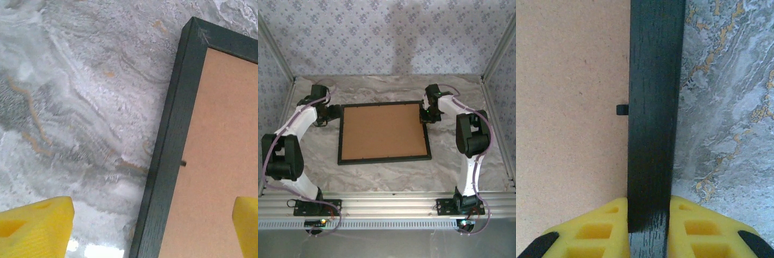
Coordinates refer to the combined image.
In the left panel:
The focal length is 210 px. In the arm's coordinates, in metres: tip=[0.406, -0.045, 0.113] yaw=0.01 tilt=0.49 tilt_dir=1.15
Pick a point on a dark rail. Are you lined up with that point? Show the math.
Dark rail: at (169, 145)
Where the gripper would land: (130, 168)
Offset right in the image ≈ 0.029 m
Offset up in the image ≈ 0.022 m
Image right, in the arm's axes = (cos(yaw), sin(yaw)) = (cos(0.01), sin(0.01)) = (1.000, 0.010)
Image up, in the arm's axes = (-sin(yaw), cos(yaw)) = (-0.010, 1.000)
Move = offset right * image right + offset up * image up = 0.029 * (1.000, 0.010) + 0.022 * (-0.010, 1.000) = (0.029, 0.022) m
Target = tip + move = (0.406, -0.045) + (0.029, 0.022) = (0.435, -0.023) m
Distance to move = sqrt(0.029^2 + 0.022^2) = 0.036 m
Lined up (within 0.02 m)? 0.036 >= 0.02, so no
